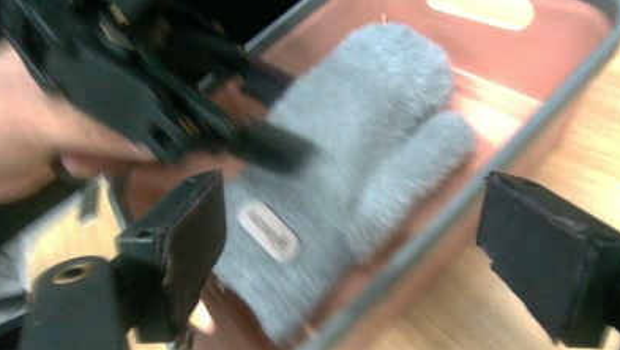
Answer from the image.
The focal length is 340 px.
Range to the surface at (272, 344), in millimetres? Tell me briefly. The surface at (272, 344) lies at roughly 208 mm from the camera.
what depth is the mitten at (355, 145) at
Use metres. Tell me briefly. The mitten at (355, 145) has a depth from the camera of 0.194 m.
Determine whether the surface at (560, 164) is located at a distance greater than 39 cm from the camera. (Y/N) N
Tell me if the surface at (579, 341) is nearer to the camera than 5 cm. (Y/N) N
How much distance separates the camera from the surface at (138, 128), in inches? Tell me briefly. The depth of the surface at (138, 128) is 5.7 in.
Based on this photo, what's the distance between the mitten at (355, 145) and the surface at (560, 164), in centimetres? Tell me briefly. Going straight from the mitten at (355, 145) to the surface at (560, 164) covers 13.5 cm.
